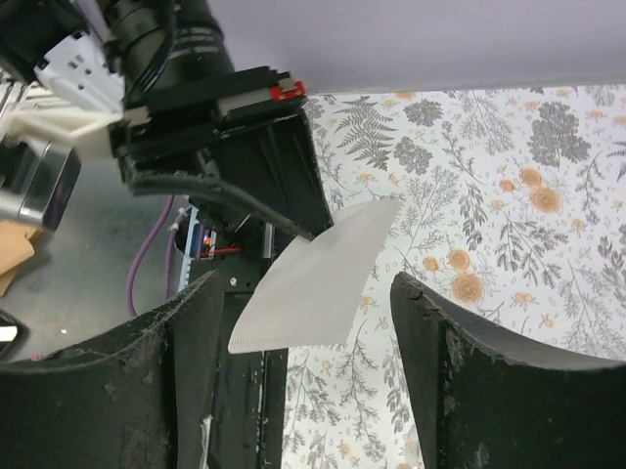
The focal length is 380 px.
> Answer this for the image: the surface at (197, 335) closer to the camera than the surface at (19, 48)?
Yes
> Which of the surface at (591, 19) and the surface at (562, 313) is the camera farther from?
The surface at (591, 19) is further.
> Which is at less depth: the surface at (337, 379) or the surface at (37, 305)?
Should be the surface at (337, 379).
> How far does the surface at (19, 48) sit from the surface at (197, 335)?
Around 16.0 in.
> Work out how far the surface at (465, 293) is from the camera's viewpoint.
I'd estimate 19.6 in.
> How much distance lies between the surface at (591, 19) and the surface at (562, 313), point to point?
Estimated: 18.3 in.
